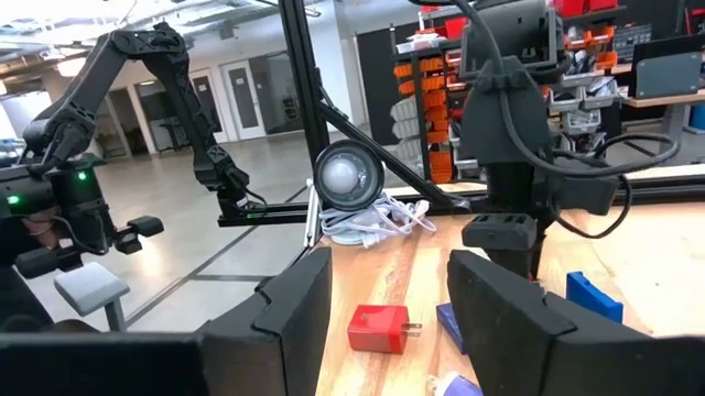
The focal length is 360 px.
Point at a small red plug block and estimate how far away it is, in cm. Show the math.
Position in the image: (380, 326)
Edges: (382, 351), (385, 306)
Span in the image = √((385 - 382)² + (351 - 306)²) = 45 px
Actual span ≈ 4.6 cm
Depth = focal length · actual span / span in the image = 360 · 4.6 / 45 = 36.8 cm
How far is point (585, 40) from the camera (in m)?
1.829
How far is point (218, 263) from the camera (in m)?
2.680
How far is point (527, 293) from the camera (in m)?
0.073
